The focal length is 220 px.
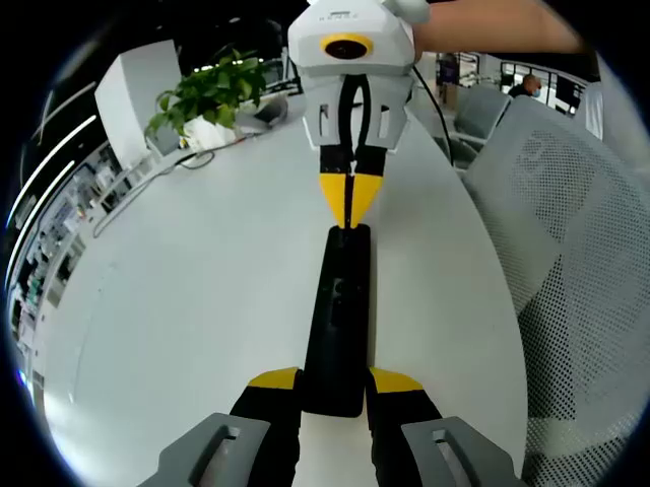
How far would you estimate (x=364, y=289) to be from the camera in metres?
0.15

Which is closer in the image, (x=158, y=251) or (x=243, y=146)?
(x=158, y=251)

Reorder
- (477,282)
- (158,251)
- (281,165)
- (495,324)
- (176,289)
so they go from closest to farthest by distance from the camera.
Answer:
(495,324)
(477,282)
(176,289)
(158,251)
(281,165)

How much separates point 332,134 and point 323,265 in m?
0.10

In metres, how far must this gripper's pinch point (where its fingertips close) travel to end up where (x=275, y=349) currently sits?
0.04

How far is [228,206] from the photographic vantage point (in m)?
0.26

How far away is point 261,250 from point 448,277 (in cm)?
17.0

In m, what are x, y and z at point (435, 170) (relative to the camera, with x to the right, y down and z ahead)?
(0.137, -0.128, 0.259)

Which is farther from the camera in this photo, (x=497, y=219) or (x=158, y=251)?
(x=158, y=251)

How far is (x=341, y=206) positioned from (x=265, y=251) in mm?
88

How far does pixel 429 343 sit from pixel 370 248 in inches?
3.52

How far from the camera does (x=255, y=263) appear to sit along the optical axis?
0.19m

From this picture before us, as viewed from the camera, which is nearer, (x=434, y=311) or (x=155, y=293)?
(x=434, y=311)

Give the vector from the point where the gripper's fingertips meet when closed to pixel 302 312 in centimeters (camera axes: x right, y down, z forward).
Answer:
(-2.3, -1.3, 3.0)

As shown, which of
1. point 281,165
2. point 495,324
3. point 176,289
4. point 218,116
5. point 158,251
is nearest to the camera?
point 495,324

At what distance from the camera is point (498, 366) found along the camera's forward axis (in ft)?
0.34

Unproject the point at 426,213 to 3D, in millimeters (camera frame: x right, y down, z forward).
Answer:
(92, -51, 205)

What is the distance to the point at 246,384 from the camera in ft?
0.40

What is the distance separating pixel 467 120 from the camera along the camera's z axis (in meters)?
0.96

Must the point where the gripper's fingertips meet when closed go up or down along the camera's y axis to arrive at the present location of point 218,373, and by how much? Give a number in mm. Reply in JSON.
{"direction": "down", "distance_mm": 33}

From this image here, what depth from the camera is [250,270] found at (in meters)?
0.19

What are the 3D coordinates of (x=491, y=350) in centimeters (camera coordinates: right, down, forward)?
(10.8, 6.2, 11.4)

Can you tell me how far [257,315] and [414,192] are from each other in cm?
20.9

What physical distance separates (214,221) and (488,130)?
4.256 feet

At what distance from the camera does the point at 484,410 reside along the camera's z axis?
8.9 cm

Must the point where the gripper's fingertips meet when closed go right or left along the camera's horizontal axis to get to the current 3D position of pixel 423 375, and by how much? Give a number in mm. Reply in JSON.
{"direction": "right", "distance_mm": 57}

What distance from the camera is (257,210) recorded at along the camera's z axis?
245mm
